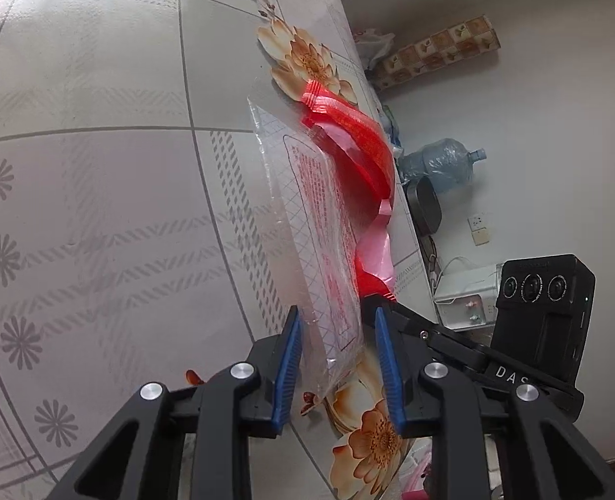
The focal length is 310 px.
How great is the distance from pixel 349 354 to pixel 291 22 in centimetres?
24.4

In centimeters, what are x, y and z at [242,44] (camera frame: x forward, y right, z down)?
(15.0, -4.3, -12.1)

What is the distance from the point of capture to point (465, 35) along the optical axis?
3.346ft

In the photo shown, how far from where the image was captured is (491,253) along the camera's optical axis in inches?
59.96

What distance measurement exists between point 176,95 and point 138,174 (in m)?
0.043

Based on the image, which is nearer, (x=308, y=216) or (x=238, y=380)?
(x=238, y=380)

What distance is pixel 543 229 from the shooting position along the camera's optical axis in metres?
1.301

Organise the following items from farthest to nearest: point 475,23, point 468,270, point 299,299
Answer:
1. point 468,270
2. point 475,23
3. point 299,299

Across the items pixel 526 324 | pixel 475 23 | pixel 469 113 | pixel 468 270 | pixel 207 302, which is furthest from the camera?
pixel 468 270

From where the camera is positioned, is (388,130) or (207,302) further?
(388,130)

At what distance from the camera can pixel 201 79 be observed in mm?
124

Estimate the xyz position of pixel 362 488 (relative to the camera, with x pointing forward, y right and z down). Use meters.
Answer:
(0.136, 0.027, 0.140)

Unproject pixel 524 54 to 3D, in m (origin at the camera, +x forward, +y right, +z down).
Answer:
(1.039, 1.096, -1.024)

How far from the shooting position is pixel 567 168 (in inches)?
44.02

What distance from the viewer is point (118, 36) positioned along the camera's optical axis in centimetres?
9.0

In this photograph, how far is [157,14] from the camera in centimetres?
10.6

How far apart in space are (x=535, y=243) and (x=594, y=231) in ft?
1.272

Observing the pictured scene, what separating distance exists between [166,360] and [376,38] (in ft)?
5.050

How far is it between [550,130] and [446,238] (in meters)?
0.887

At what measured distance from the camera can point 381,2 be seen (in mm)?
999

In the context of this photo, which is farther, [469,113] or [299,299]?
[469,113]

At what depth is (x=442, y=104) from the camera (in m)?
1.414

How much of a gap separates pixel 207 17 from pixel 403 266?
0.227 metres
